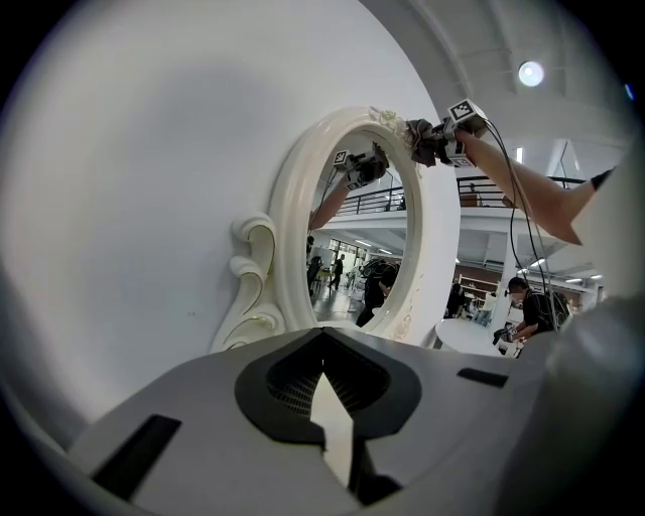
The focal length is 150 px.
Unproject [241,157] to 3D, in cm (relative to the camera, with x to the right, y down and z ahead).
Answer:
(-12.0, -14.5, 18.9)

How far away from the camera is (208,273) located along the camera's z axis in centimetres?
18.8

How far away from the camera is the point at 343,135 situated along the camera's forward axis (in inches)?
9.12

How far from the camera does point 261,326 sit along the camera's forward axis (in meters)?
0.200

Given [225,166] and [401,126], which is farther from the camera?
[401,126]

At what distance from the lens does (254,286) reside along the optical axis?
0.629 ft

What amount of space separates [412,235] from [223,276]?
57.0cm

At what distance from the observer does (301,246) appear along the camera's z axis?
21.4 centimetres

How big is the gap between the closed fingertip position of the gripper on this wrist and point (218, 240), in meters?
0.190

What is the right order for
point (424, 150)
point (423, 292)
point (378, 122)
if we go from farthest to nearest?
point (423, 292) → point (424, 150) → point (378, 122)

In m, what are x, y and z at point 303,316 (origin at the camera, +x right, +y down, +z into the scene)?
(-0.029, 0.099, 0.232)

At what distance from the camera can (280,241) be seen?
19.5 centimetres

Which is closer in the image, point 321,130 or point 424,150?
point 321,130

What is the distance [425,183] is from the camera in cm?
48.4

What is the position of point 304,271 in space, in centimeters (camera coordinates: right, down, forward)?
(-2.6, 2.5, 22.4)

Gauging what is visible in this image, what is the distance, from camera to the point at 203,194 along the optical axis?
0.169m

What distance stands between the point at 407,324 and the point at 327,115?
70.2 centimetres

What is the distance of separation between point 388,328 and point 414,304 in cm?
21.3

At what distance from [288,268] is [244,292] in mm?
71

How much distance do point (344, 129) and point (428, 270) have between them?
2.257 ft

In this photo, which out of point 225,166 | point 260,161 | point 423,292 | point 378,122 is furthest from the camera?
point 423,292

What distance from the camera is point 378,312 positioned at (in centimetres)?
47.4

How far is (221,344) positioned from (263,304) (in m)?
0.086

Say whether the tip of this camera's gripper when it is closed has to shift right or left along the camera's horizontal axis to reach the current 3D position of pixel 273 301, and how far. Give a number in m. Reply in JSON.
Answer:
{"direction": "left", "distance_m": 0.079}

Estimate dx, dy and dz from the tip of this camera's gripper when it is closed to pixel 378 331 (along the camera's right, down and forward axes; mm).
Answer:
(162, 178, 308)

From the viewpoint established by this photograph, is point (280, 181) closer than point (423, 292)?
Yes

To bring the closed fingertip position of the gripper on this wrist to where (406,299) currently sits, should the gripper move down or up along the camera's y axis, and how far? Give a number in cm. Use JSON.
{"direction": "down", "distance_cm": 10.0}
